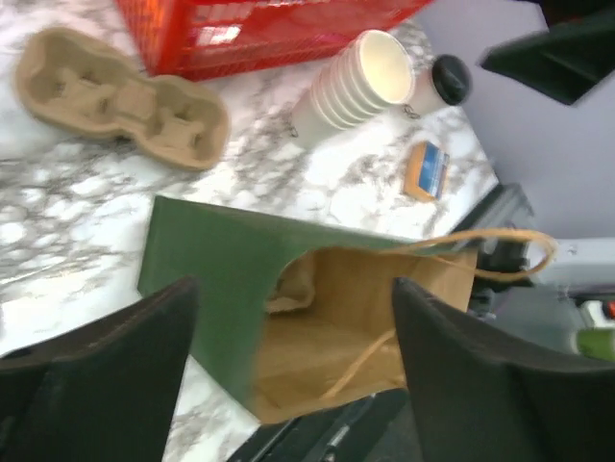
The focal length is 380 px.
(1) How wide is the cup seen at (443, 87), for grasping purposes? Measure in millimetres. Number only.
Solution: 77
